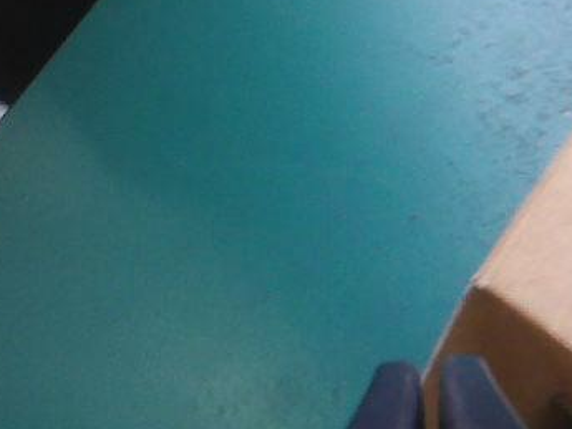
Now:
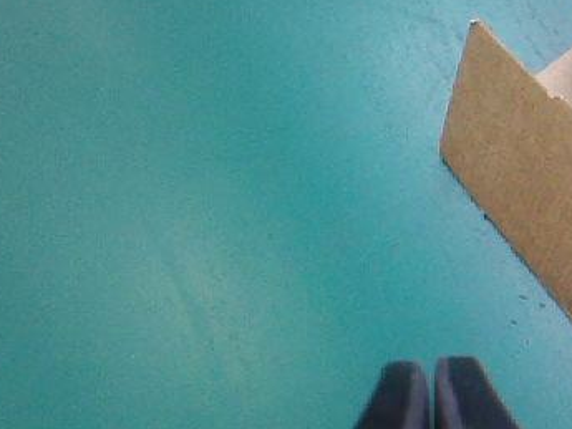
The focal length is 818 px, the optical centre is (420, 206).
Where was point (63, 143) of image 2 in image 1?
[11, 371]
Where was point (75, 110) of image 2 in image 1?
[14, 336]
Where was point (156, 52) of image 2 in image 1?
[73, 260]
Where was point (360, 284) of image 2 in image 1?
out of view
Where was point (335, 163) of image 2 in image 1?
[259, 326]
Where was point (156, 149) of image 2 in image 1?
[96, 355]
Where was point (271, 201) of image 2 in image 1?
[211, 378]
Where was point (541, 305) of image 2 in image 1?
hidden
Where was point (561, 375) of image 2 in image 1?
out of view
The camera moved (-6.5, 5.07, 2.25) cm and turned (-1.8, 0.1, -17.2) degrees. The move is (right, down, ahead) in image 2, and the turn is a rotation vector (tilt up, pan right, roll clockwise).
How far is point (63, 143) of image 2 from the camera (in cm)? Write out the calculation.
Same point in image 1: (11, 371)
Lens distortion: too large to triangulate
Estimated depth ≈ 55.6 cm
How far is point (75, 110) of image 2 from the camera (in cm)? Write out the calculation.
Same point in image 1: (14, 336)
Lens distortion: small
With the camera's turn undone = (14, 336) rotated by (1.8, -0.1, 17.2) degrees = (-3, 185)
Parallax in x = -3 − 75 = -78 px
Pixels from centre = -3 − 420 = -423 px
Depth = (focal length × move right − pixels from centre × move ahead) ÷ parallax = (818 × (-6.5) − (-423) × 2.25) ÷ (-78) = (-5317 − (-951.75)) ÷ (-78) = -4365.25 ÷ (-78) = 56.0 cm
